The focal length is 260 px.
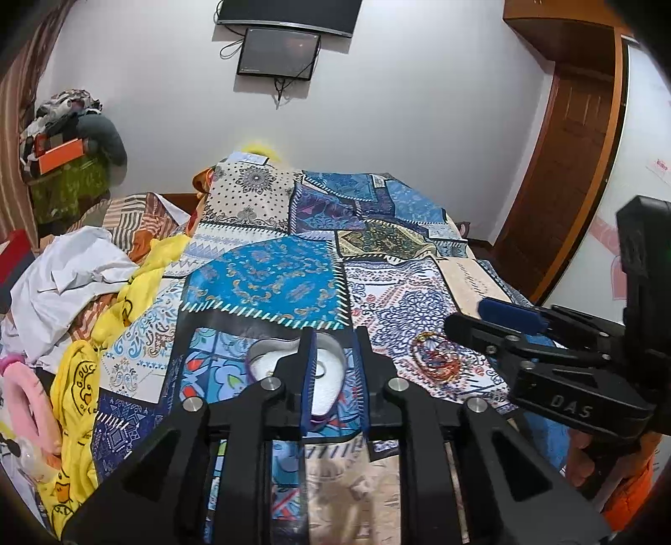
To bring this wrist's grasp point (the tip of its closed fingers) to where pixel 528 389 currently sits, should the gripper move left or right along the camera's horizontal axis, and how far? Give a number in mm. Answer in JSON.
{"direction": "right", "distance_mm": 76}

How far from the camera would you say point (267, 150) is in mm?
1338

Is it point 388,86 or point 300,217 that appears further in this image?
point 388,86

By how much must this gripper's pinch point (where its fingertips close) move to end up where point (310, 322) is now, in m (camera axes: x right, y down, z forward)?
(-0.032, 0.031, 0.192)

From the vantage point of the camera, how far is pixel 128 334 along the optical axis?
9.42 inches

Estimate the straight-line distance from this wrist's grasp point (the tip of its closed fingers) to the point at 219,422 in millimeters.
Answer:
78

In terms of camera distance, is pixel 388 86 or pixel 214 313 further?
pixel 388 86

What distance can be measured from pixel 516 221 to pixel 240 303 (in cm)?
228.5

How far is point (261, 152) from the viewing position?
4.386 ft

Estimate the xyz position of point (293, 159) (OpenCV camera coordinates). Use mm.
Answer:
(-251, -655, 1408)

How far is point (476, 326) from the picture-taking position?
0.130 meters

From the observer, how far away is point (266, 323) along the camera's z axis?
294mm

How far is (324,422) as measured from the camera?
0.681 feet

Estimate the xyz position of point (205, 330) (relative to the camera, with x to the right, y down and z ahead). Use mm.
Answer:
(-147, 68, 258)

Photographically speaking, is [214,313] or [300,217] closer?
[214,313]

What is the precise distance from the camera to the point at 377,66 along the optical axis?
1.127 m

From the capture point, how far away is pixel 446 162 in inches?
63.11

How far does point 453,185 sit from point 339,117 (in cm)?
99.9

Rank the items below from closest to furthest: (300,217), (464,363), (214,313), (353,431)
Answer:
(353,431) → (464,363) → (214,313) → (300,217)

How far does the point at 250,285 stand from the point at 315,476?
0.800 feet

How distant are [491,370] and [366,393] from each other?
0.251 meters

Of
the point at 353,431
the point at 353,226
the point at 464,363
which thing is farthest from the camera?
the point at 353,226

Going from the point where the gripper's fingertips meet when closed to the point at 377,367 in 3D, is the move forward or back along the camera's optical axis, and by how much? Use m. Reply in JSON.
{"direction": "back", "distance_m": 0.041}

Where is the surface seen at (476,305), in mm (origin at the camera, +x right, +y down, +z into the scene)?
(230, 58, 379)

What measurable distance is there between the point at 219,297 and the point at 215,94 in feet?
4.419

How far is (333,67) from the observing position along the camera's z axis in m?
1.098

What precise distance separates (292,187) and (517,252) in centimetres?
196.2
